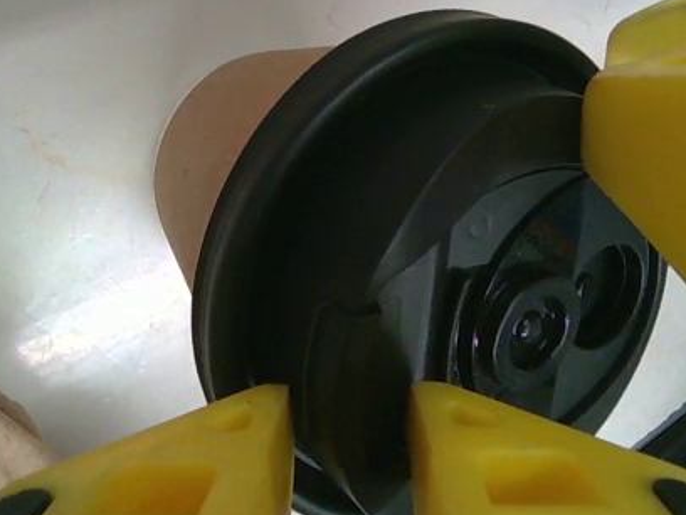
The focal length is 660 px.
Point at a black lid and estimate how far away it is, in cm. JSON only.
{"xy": [411, 229], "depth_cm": 8.2}
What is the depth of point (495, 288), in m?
0.091
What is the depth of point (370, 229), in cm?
8.3
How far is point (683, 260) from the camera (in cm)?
8.0
